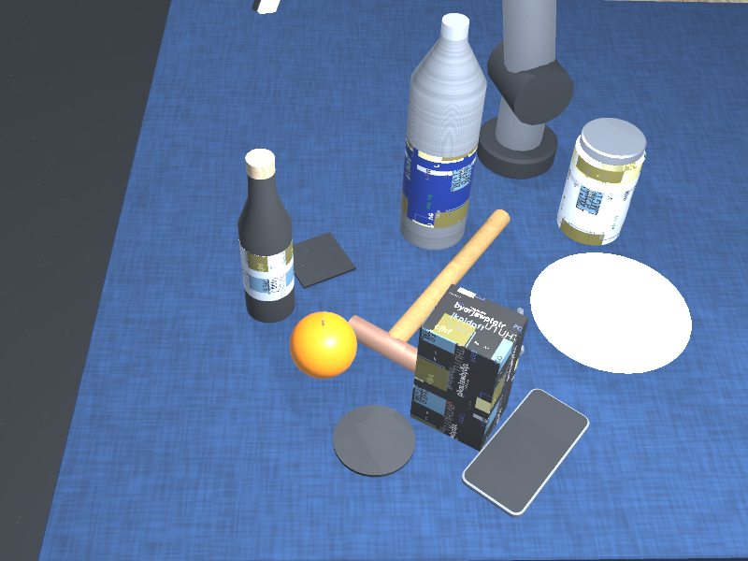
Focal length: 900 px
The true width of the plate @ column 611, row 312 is 7.6 inches.
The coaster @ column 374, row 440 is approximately 3.5 inches in width.
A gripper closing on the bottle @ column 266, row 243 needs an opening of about 2.3 inches.
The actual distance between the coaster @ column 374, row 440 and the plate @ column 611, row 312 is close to 13.8 inches.
